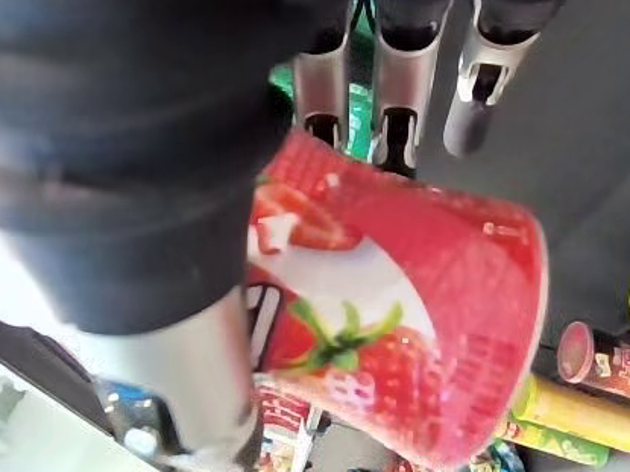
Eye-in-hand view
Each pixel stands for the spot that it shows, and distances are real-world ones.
The Euclidean distance from pixel (410,94) to pixel (521,251) measures 2.6 inches.
The distance of pixel (304,82) from pixel (322,340) is about 3.4 inches.
The distance between the lens and pixel (387,380) is 4.0 inches.
